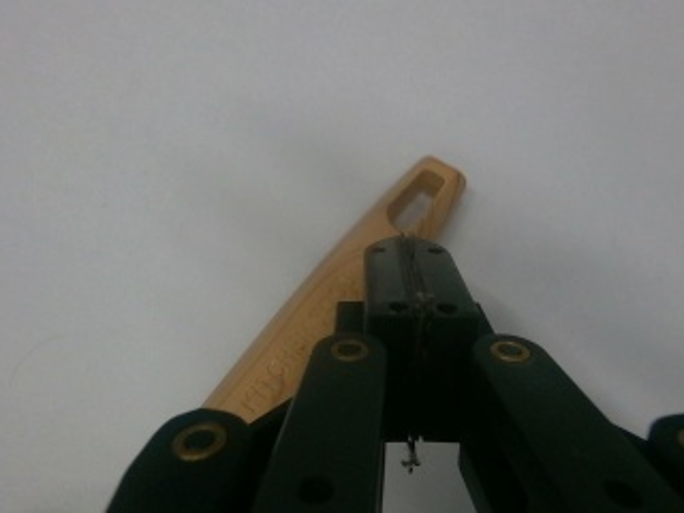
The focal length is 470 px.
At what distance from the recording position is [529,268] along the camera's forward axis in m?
0.136

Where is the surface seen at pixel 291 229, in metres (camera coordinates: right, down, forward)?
(-0.015, -0.008, 0.144)

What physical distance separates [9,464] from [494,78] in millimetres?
187

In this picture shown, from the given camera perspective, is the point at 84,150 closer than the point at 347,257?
No

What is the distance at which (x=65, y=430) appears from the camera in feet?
0.405

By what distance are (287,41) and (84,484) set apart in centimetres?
15.4

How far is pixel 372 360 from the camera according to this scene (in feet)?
0.228

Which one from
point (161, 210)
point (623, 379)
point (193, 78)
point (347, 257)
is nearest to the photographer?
point (347, 257)

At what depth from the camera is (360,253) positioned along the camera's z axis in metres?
0.100

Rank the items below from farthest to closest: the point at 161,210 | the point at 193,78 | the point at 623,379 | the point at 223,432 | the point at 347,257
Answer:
the point at 193,78
the point at 161,210
the point at 623,379
the point at 347,257
the point at 223,432

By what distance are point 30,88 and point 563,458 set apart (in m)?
0.197

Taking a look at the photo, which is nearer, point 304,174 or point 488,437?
point 488,437

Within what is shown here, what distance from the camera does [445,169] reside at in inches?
5.34

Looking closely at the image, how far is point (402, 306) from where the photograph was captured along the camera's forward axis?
3.15 inches

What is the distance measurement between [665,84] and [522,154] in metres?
0.063

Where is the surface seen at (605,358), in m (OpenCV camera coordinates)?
(0.073, 0.028, 0.126)

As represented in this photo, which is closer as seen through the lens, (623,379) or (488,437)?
(488,437)

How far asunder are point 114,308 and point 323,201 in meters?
0.069

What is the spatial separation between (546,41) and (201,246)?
143 mm

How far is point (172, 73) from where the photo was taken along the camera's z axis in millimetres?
169

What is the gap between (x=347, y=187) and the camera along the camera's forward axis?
0.488 feet

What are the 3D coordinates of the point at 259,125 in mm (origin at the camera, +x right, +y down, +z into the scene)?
(-28, -45, 159)

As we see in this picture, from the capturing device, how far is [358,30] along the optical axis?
0.174 m
